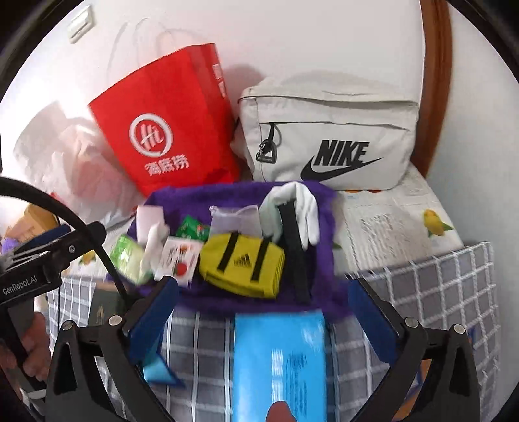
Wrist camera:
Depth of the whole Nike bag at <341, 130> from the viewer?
26.9 cm
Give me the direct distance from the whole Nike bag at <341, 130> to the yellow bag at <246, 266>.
24.3 cm
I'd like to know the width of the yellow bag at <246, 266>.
7.7 cm
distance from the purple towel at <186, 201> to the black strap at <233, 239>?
15.0 cm
